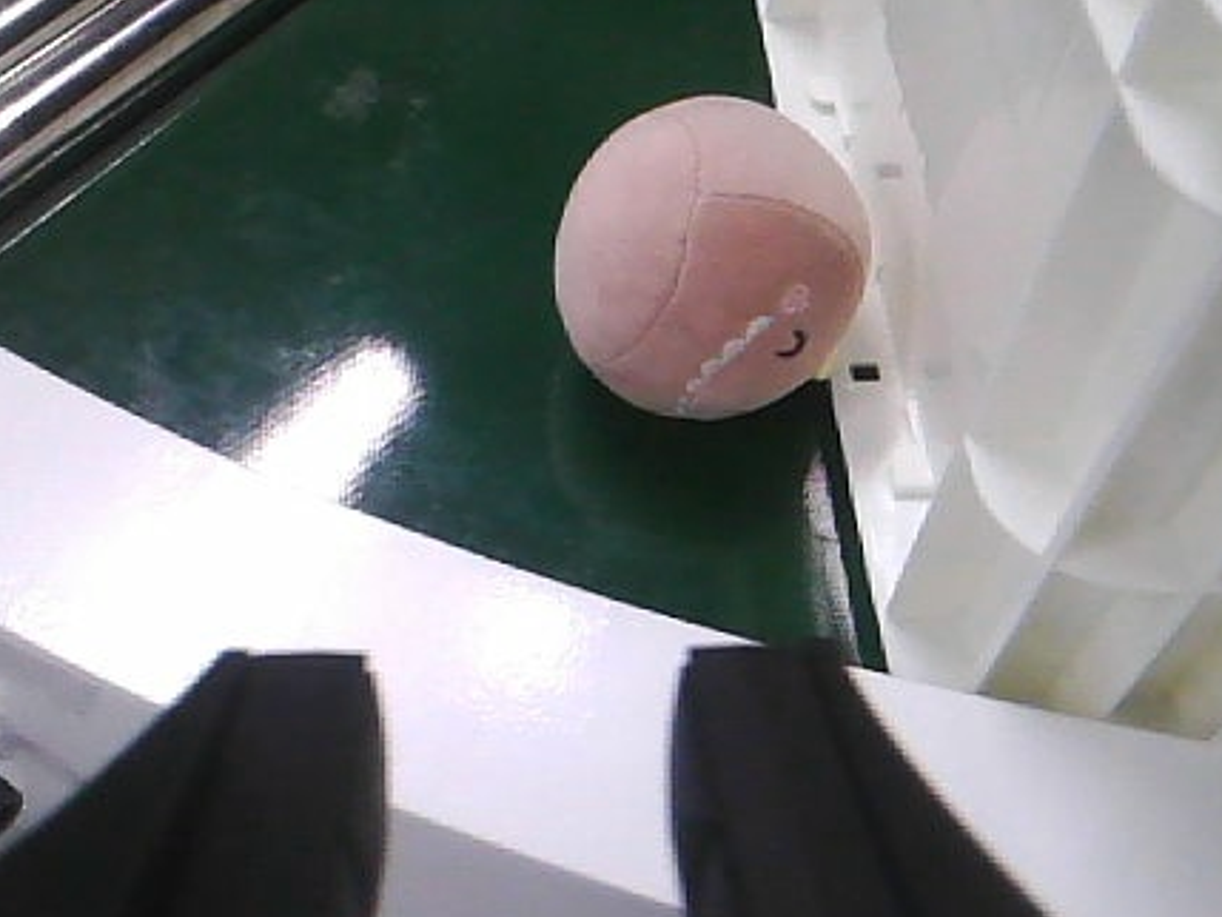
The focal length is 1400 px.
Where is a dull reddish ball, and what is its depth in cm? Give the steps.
Position in the image: (713, 260)
Edges: (659, 415), (762, 107)
Apparent span = sqrt((762 - 659)**2 + (415 - 107)**2) = 325 px
True span ~ 8.1 cm
Distance = focal length * true span / apparent span = 1400 * 8.1 / 325 = 34.9 cm
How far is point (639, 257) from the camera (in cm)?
33.6
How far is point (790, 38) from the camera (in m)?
0.468
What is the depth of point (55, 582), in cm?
31.3
